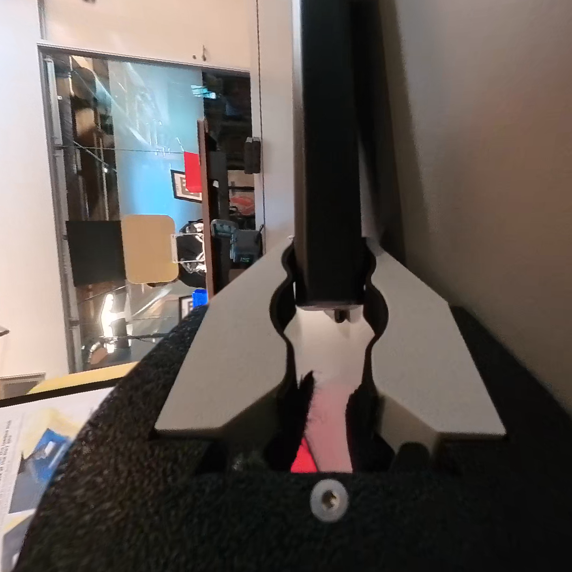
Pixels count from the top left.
Depth-wise, pixel (540,436) or pixel (92,91): which comes first?
pixel (540,436)
How far do you reckon pixel (127,4) is from pixel (236,96) (meters)? Number only.
1.32
the depth at pixel (93,130) (meters)? Number only.
3.68
What's the distance to pixel (121,113) from the camera position (meters)? Number only.
3.70
Depth reading at pixel (127,4) (meters)? Number only.
3.54
How far away from the viewer does pixel (94,339) sit (meters)? Number only.
4.03
In this picture, how far from the camera is pixel (236,96) (meters)? Number only.
3.86
